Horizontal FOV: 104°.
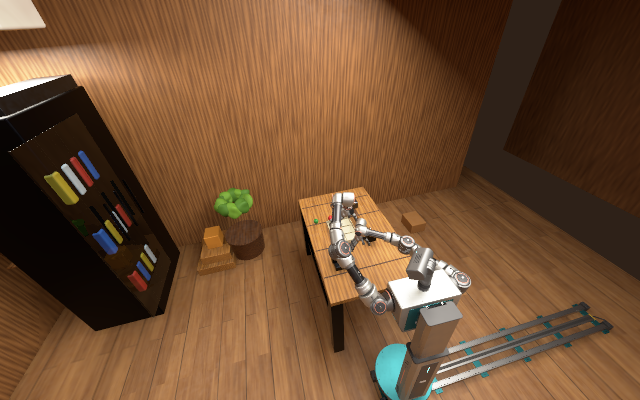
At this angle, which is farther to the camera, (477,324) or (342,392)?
(477,324)

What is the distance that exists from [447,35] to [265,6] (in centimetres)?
204.9

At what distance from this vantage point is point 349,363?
230.4cm

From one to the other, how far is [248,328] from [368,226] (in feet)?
5.390

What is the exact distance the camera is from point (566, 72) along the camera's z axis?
3.977 m

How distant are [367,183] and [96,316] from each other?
3564mm

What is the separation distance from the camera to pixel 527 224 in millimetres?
3545

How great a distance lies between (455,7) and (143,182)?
13.289 feet

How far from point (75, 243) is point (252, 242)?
1625 mm

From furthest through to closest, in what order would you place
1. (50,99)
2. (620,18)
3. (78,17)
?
(620,18), (78,17), (50,99)

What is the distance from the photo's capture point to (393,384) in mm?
1945

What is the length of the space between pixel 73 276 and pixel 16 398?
1.210 meters

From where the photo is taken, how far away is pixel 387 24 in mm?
2693

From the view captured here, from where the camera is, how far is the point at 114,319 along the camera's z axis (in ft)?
8.764

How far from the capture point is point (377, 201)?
13.501 feet

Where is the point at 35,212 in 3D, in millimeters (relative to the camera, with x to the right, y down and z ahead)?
(-2088, 92, 1859)

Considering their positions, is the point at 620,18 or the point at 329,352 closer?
the point at 329,352

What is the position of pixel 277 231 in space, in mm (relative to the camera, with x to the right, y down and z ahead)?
(-634, 470, 3777)

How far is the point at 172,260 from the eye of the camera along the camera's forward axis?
326.8 centimetres

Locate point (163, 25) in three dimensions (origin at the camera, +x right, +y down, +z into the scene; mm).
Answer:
(-1395, -1556, 2258)

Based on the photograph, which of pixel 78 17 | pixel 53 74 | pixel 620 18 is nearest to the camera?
pixel 78 17

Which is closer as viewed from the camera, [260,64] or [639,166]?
[260,64]

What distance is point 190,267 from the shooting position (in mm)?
3335
